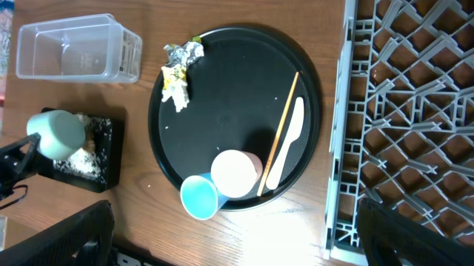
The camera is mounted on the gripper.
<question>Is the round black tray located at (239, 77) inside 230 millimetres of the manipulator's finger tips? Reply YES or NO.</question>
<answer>NO</answer>
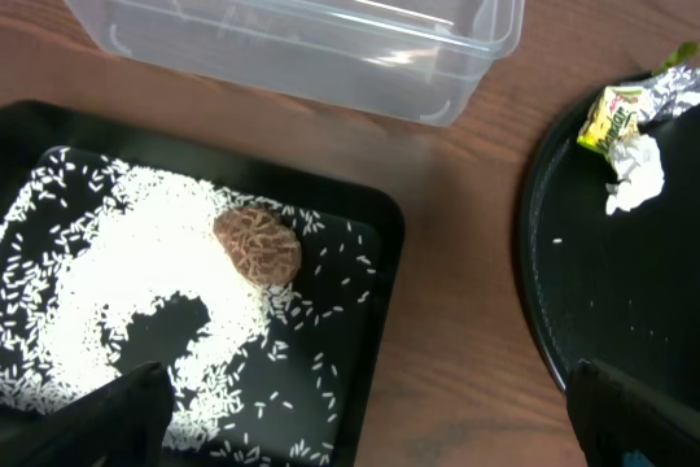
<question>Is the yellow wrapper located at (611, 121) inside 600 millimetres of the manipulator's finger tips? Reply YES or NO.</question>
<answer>YES</answer>
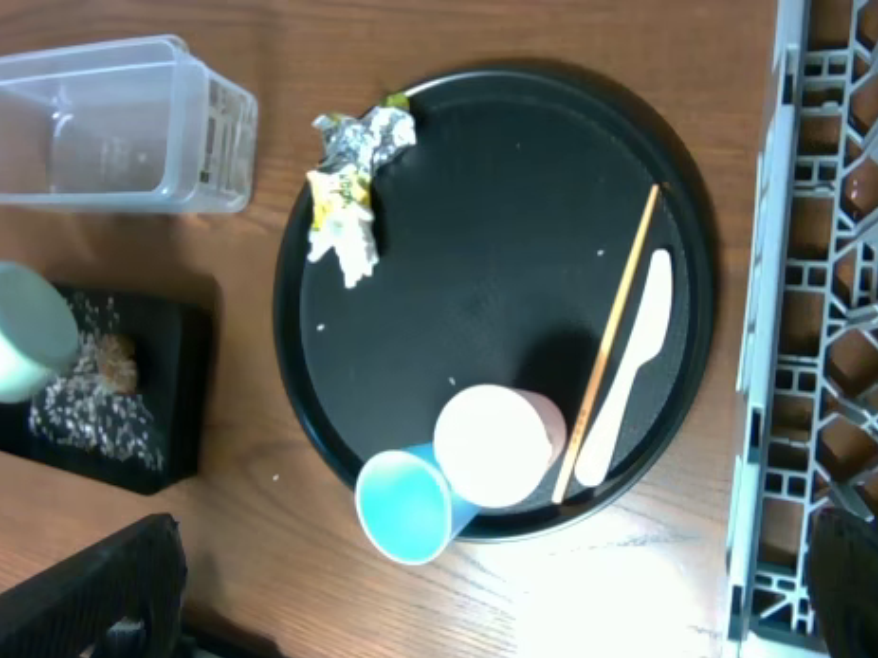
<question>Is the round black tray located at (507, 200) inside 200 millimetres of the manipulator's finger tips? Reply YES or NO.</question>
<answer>NO</answer>
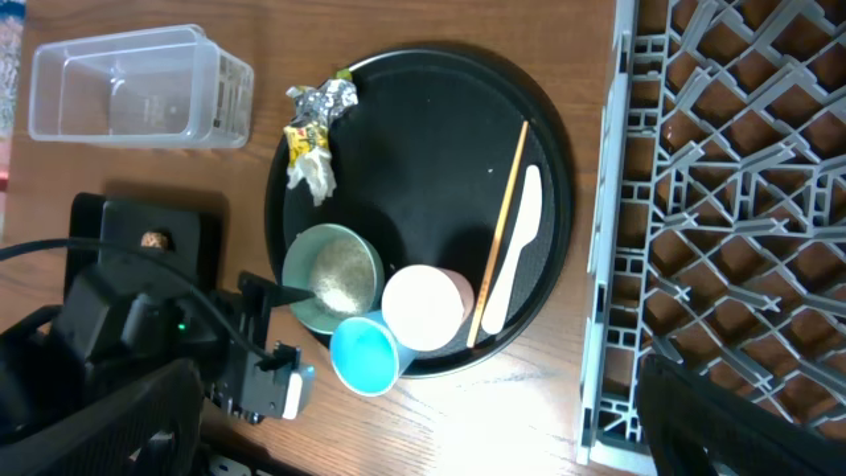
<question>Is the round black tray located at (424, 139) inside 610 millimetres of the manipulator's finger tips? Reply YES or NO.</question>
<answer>YES</answer>
